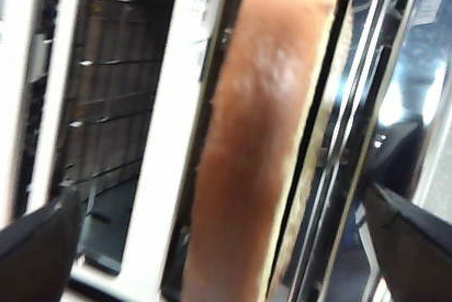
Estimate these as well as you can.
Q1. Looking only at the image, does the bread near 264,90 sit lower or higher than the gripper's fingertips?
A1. The bread near 264,90 is higher in the image.

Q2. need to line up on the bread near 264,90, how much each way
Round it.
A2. The sideways and vertical offset from the gripper's axis to the bread near 264,90 is 1cm to the right and 4cm up.

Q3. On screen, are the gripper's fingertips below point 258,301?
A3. No.

